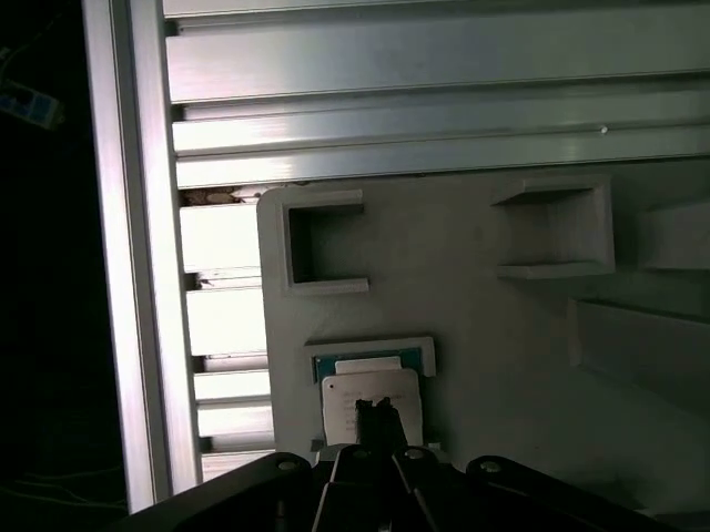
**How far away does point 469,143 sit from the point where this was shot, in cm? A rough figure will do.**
21 cm

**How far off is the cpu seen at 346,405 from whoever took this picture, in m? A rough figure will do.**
0.19 m

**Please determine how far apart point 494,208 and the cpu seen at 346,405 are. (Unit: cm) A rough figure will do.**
11 cm

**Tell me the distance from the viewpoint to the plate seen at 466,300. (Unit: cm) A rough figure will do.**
20 cm

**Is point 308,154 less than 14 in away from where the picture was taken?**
Yes

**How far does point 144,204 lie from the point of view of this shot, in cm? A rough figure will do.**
21 cm

